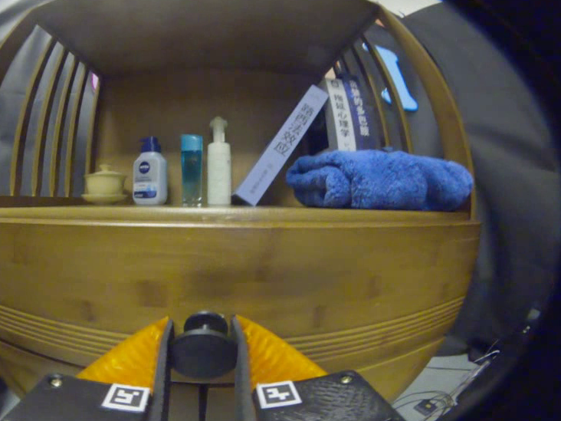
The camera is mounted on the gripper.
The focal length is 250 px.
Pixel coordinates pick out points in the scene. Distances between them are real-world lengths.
Compute the norm of the vector from the point at (x=103, y=136) to the point at (x=331, y=184).
Answer: 49.9 cm
Compute the norm of the vector from the point at (x=336, y=258) to the point at (x=248, y=93).
Answer: 49.7 cm
Compute the norm of the vector from the point at (x=255, y=271) to the point at (x=185, y=243).
Answer: 4.6 cm
Can you tell if the point at (x=255, y=271) is closer to the camera than the point at (x=394, y=342)?
Answer: yep
Identify the one closer to the camera: the point at (x=185, y=243) or the point at (x=248, y=93).
Answer: the point at (x=185, y=243)
Estimate the camera's range to the point at (x=103, y=136).
Answer: 42.7 cm
